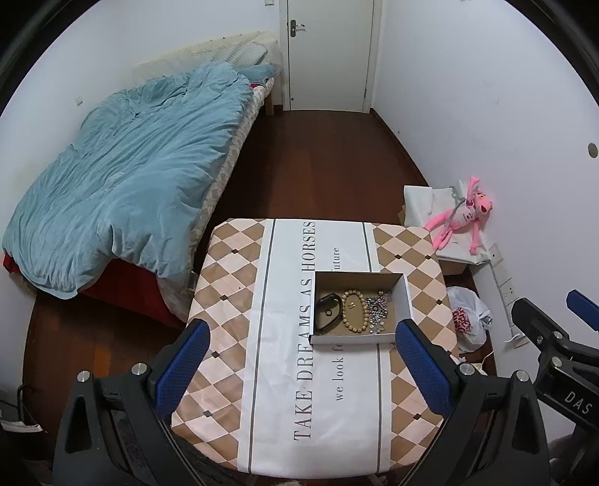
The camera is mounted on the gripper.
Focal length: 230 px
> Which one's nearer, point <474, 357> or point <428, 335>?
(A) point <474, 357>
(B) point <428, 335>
B
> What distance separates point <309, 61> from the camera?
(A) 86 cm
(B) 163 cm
B
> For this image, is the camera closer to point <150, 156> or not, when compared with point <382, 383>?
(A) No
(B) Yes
A
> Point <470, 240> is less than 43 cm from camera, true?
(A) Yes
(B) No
B
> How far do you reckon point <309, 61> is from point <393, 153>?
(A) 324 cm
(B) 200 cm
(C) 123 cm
C
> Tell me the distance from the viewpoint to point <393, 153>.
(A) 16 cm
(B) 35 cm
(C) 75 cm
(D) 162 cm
D
